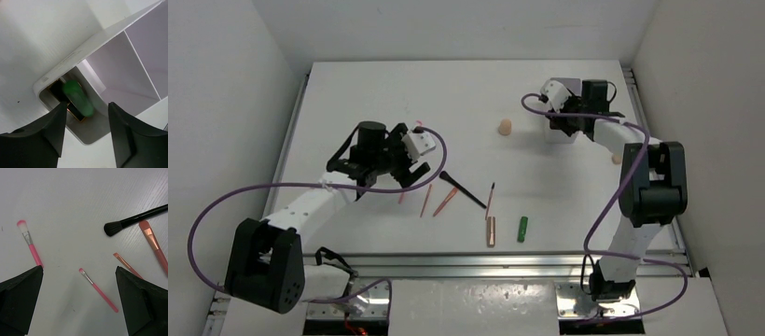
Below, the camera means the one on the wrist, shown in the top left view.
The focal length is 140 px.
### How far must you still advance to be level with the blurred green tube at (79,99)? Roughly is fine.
3 centimetres.

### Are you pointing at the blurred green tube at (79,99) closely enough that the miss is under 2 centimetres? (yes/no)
No.

